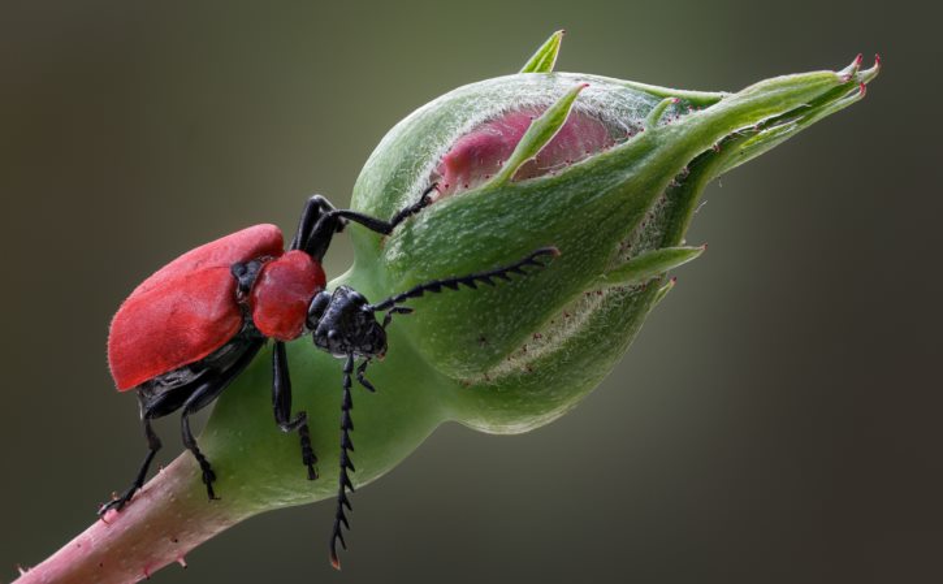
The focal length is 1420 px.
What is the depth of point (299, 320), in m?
0.067
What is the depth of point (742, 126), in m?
0.058
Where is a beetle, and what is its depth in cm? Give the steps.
Position in the image: (251, 312)
Edges: (119, 386), (556, 250)
Apparent size = √((556 − 119)² + (386 − 250)²) = 458 px
Actual size ≈ 2.2 cm
Distance from the camera = focal length × actual size / apparent size = 1420 × 2.2 / 458 = 6.8 cm
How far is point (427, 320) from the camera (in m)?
0.060
